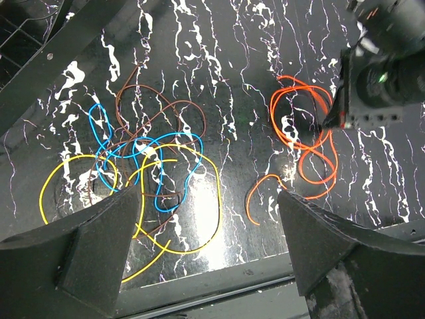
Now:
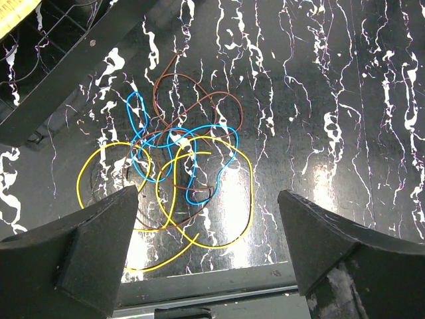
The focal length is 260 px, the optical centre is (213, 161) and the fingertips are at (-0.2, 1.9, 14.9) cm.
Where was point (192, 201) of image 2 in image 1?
[162, 209]
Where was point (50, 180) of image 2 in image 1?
[9, 199]
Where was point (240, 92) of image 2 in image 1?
[201, 100]
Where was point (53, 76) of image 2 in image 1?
[8, 91]
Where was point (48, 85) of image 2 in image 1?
[4, 100]
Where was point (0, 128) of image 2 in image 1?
out of view
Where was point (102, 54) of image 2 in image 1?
[61, 67]
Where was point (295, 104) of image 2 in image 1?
[254, 109]
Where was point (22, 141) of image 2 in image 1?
out of view
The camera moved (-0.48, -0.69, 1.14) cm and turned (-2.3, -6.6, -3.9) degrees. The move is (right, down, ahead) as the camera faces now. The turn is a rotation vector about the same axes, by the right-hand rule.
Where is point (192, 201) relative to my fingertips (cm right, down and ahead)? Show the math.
Match in image 1: (162, 209)
Lens distortion: small
With the camera's turn undone = (162, 209) rotated by (2.3, 6.6, 3.9) degrees = (190, 195)
Parallax in y = 195 - 201 = -6 px, too small to triangulate
Depth by eye ≈ 34.1 cm
Right of the camera = (x - centre x) · depth / focal length = (192 - 213) · 34.1 / 260 = -2.8 cm
Down from the camera = (y - centre y) · depth / focal length = (201 - 161) · 34.1 / 260 = 5.2 cm
Offset = (right, down, depth) - fingertips = (-2.8, 5.2, 34.1) - (-0.2, 1.9, 14.9) = (-2.6, 3.3, 19.2) cm
Would closing now pinch that exact spot? no
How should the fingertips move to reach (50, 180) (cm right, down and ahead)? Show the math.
Match in image 1: (9, 199)
Lens distortion: small
With the camera's turn undone = (9, 199) rotated by (2.3, 6.6, 3.9) degrees = (53, 174)
Parallax in y = 174 - 180 = -6 px, too small to triangulate
Depth by eye ≈ 32.1 cm
Right of the camera ≈ -20.4 cm
Down from the camera ≈ 2.3 cm
Offset = (right, down, depth) - fingertips = (-20.4, 2.3, 32.1) - (-0.2, 1.9, 14.9) = (-20.2, 0.4, 17.2) cm
Would closing now pinch that exact spot? no
